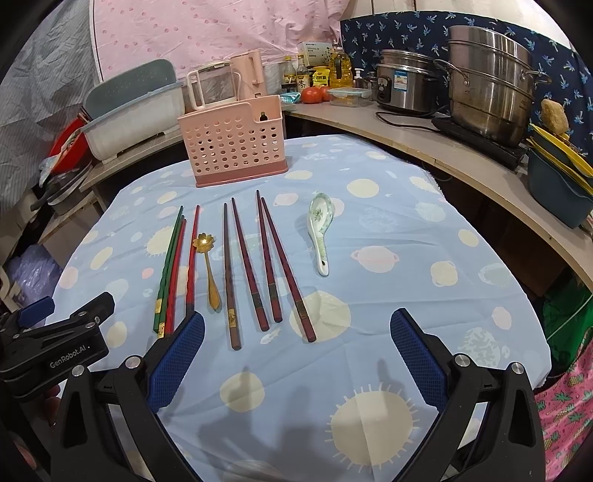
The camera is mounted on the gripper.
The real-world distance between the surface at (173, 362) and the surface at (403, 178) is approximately 16.5 inches.
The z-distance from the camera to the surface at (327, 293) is 8.4 inches.
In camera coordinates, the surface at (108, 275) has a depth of 9.9 inches.
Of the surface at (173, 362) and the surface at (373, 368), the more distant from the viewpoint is the surface at (373, 368).
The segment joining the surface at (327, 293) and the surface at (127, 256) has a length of 11.5 inches.
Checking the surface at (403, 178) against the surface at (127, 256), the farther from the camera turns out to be the surface at (403, 178).
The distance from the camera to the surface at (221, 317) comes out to 7.9 inches.
